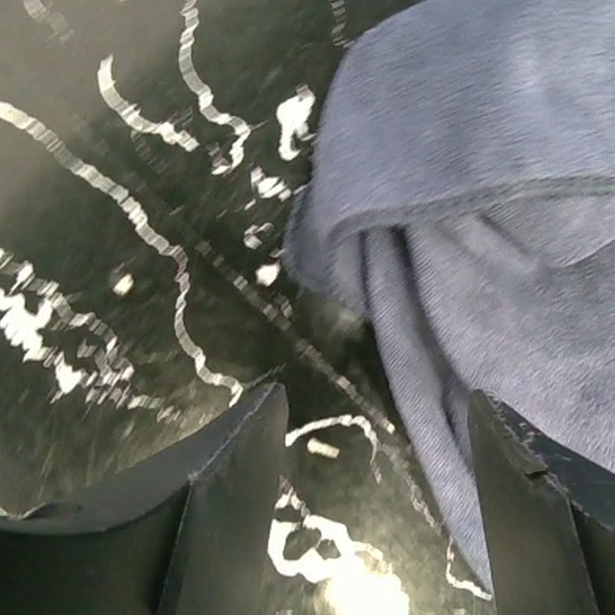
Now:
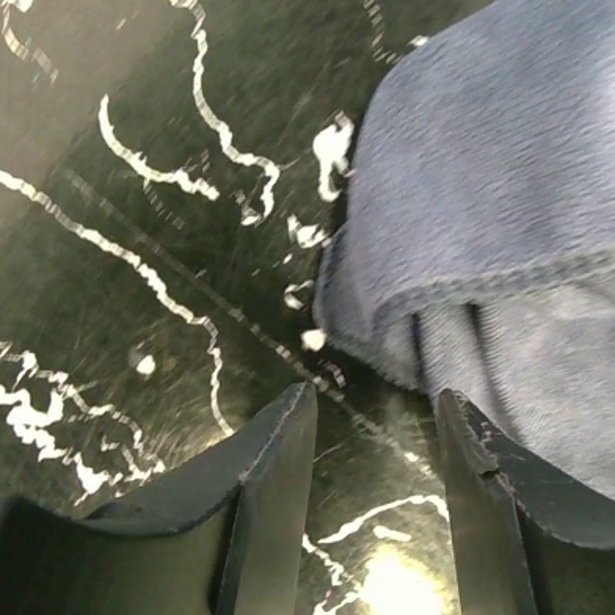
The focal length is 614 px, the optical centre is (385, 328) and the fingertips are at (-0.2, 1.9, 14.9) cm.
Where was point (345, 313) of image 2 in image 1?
[307, 250]
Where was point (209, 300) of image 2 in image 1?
[180, 234]
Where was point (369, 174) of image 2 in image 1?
[330, 129]
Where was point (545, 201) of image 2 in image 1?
[461, 143]
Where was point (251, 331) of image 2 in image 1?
[213, 265]
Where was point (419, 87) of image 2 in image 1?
[372, 56]
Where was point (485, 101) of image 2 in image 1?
[421, 66]
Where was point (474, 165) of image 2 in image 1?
[410, 118]
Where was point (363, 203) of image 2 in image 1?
[324, 152]
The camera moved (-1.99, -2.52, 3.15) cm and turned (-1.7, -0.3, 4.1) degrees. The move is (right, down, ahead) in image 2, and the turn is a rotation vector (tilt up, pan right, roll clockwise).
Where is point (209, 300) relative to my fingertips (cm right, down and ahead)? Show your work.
Match in image 1: (180, 234)
Lens distortion: small
Without the rotation = (180, 234) rotated by (1.7, 0.3, -4.1) degrees = (176, 230)
Parallax in y = 230 - 300 = -70 px
Pixels from centre = 230 - 328 = -98 px
Depth = (focal length · move down - pixels from centre · move ahead) / parallax = (614 · (-2.52) - (-98) · 3.15) / (-70) = (-1547.28 - (-308.7)) / (-70) = -1238.58 / (-70) = 17.7 cm
Right of the camera = (x - centre x) · depth / focal length = (209 - 385) · 17.7 / 614 = -5.1 cm
Down from the camera = (y - centre y) · depth / focal length = (300 - 328) · 17.7 / 614 = -0.8 cm
From the fingertips = (right, down, depth) - fingertips = (-5.1, -0.8, 17.7) - (-0.2, 1.9, 14.9) = (-4.9, -2.7, 2.8) cm
If I closed now, would that point be between the fingertips? no
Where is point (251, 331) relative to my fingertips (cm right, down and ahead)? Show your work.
Match in image 1: (213, 265)
Lens distortion: small
Without the rotation = (213, 265) rotated by (1.7, 0.3, -4.1) degrees = (211, 259)
Parallax in y = 259 - 331 = -72 px
Pixels from centre = 259 - 328 = -69 px
Depth = (focal length · move down - pixels from centre · move ahead) / parallax = (614 · (-2.52) - (-69) · 3.15) / (-72) = (-1547.28 - (-217.35)) / (-72) = -1329.93 / (-72) = 18.5 cm
Right of the camera = (x - centre x) · depth / focal length = (251 - 385) · 18.5 / 614 = -4.0 cm
Down from the camera = (y - centre y) · depth / focal length = (331 - 328) · 18.5 / 614 = 0.1 cm
From the fingertips = (right, down, depth) - fingertips = (-4.0, 0.1, 18.5) - (-0.2, 1.9, 14.9) = (-3.8, -1.8, 3.6) cm
If I closed now, would that point be between the fingertips? no
